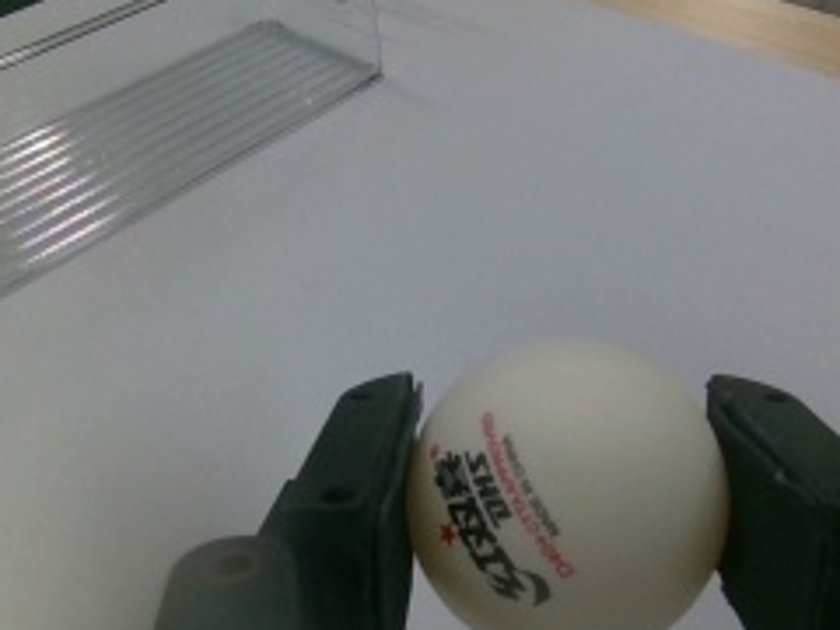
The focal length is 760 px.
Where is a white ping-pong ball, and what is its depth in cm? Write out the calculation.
Pixel: (565, 495)
Edges: (419, 551), (718, 451)
Size in the image = √((718 - 419)² + (551 - 451)²) = 315 px
Physical size ≈ 3.5 cm
Distance from the camera = focal length × physical size / size in the image = 760 × 3.5 / 315 = 8.4 cm
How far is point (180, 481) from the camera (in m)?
0.219
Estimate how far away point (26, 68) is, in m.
0.332
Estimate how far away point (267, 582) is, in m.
0.067
